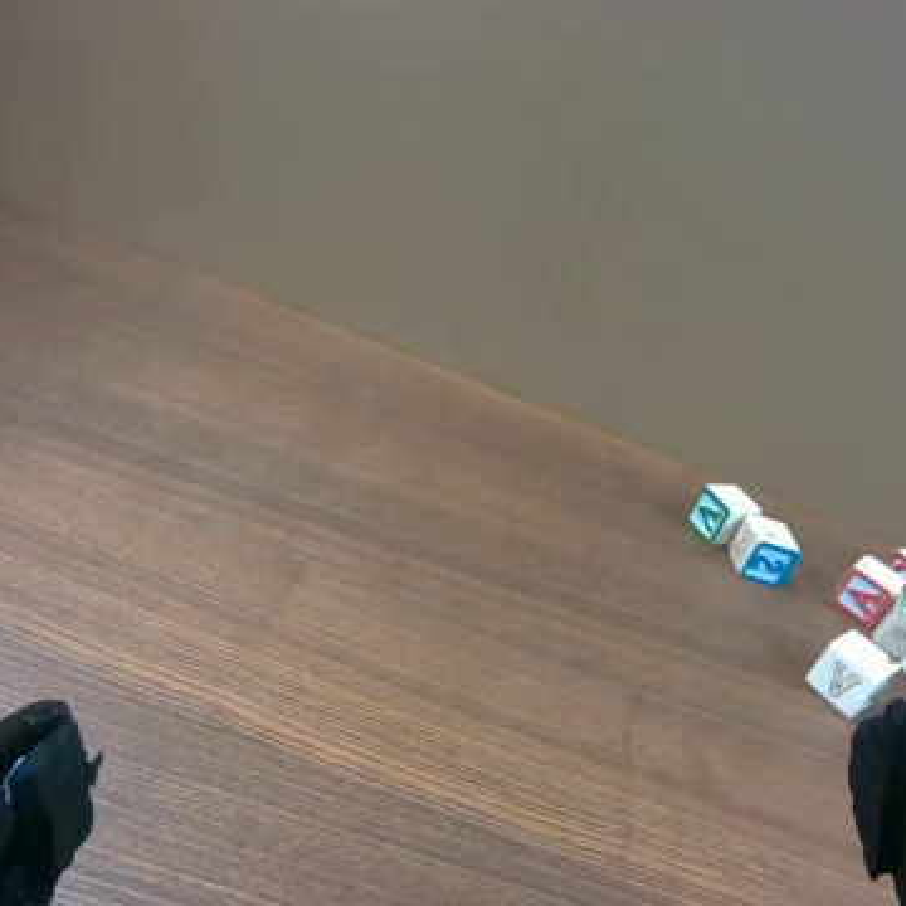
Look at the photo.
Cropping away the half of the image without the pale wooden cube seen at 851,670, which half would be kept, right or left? right
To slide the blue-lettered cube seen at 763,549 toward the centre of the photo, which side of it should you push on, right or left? right
